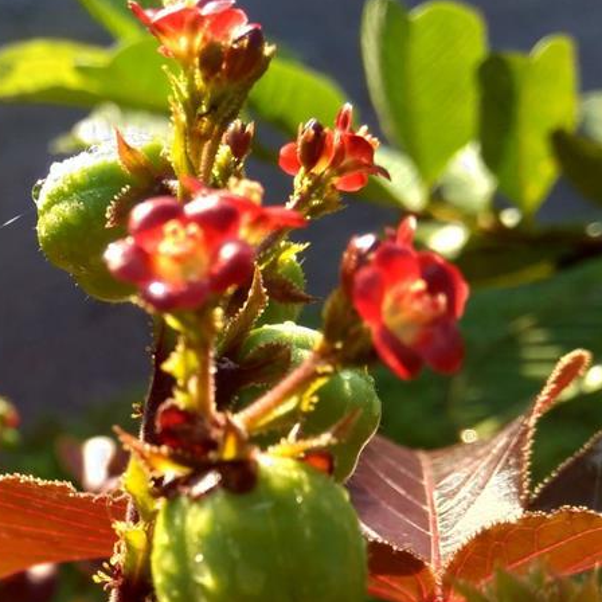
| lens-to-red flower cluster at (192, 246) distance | 4.0 inches. |
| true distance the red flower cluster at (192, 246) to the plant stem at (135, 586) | 1.0 inches. |
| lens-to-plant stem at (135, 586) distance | 4.6 inches. |
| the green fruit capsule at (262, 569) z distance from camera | 3.9 inches. |
